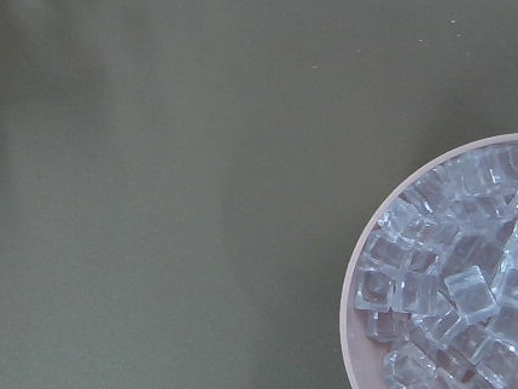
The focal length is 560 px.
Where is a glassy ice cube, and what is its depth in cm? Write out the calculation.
Pixel: (469, 292)
Endpoints: (460, 273), (483, 319)
Apparent size = sqrt((483 - 460)**2 + (319 - 273)**2) = 51 px
Actual size ~ 3.0 cm
Distance = focal length * actual size / apparent size = 560 * 3.0 / 51 = 32.9 cm
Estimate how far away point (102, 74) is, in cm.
40.0
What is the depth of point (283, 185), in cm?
39.2
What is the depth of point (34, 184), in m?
0.40
